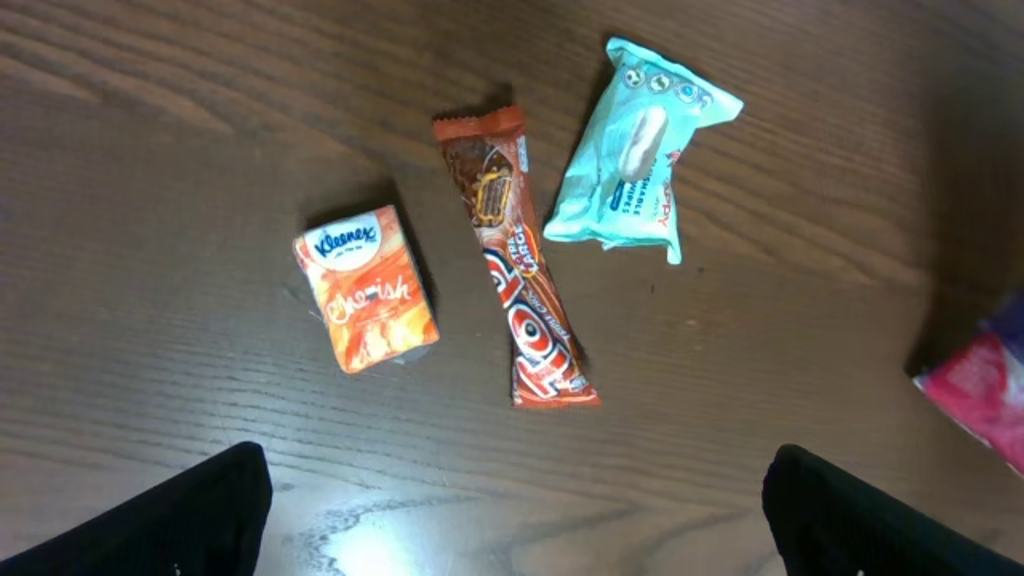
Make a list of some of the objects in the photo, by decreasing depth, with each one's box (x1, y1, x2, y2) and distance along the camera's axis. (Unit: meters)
1. pink plastic package: [914, 293, 1024, 475], 0.355 m
2. light blue plastic packet: [544, 38, 742, 264], 0.286 m
3. red snack bar: [434, 106, 600, 408], 0.275 m
4. orange tissue packet: [293, 206, 440, 373], 0.256 m

